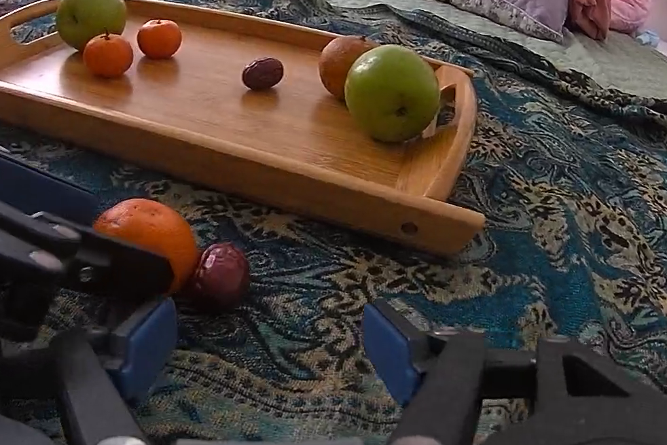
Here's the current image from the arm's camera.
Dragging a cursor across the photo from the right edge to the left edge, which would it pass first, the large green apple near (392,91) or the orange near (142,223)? the large green apple
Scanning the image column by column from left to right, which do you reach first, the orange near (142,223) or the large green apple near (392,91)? the orange
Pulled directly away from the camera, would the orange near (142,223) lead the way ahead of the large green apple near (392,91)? no
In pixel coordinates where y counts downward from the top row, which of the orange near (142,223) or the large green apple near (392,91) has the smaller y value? the large green apple
